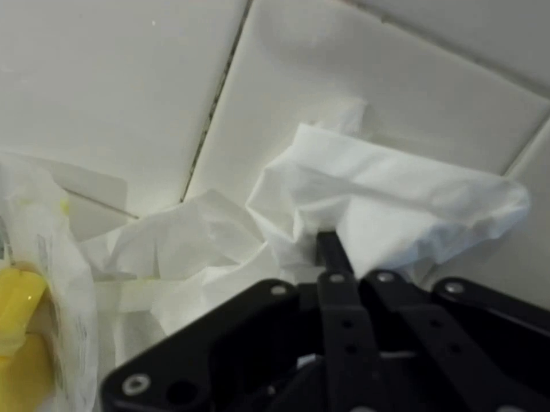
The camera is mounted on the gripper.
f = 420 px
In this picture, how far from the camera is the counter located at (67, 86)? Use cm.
15.8 cm

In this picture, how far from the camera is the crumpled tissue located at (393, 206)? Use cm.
15.3 cm

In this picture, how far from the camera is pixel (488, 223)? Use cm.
15.8 cm

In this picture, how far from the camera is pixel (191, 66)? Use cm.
15.0 cm

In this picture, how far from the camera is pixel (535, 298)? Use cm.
18.4 cm

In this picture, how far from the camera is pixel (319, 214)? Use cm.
15.8 cm

